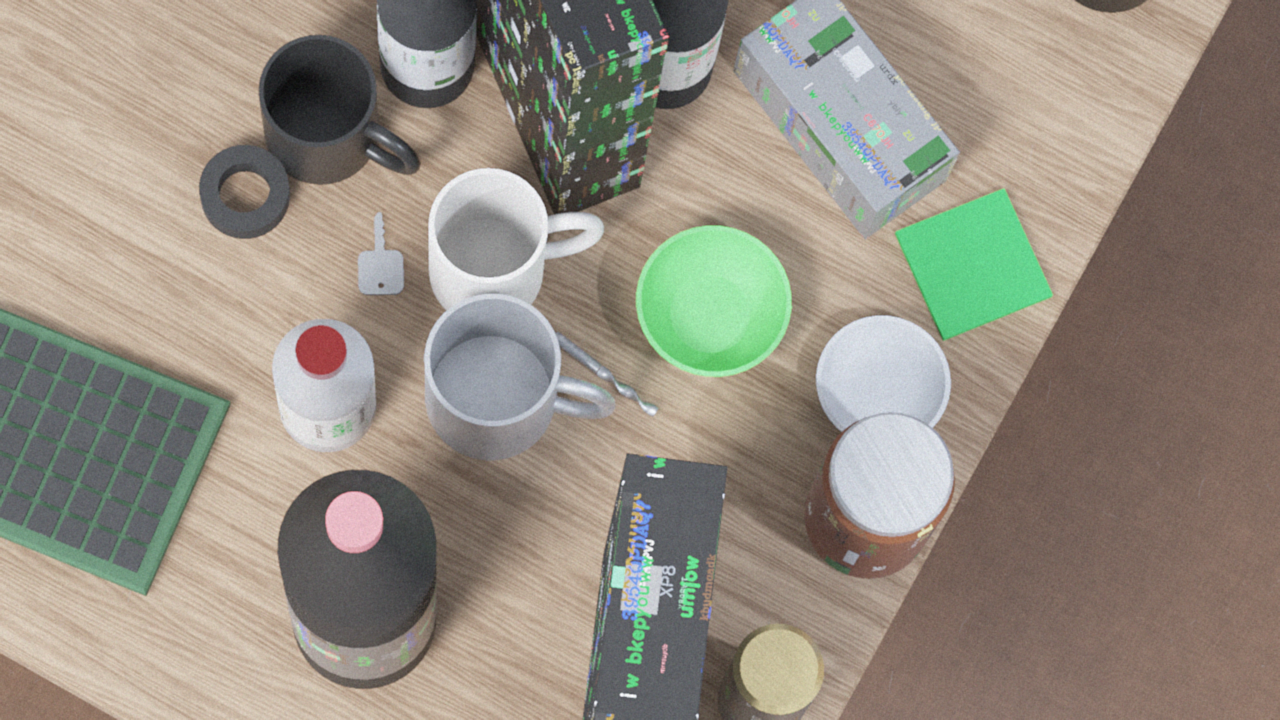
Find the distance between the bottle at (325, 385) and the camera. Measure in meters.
2.25 metres

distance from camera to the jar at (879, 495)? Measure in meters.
2.23 metres

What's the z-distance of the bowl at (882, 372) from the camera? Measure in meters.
2.39 metres

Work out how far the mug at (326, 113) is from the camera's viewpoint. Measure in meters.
2.41 metres

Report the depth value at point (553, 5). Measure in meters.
2.12 metres

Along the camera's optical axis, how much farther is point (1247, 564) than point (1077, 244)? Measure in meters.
0.64 metres

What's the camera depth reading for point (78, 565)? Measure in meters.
2.33 metres

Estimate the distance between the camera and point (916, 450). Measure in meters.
2.24 metres

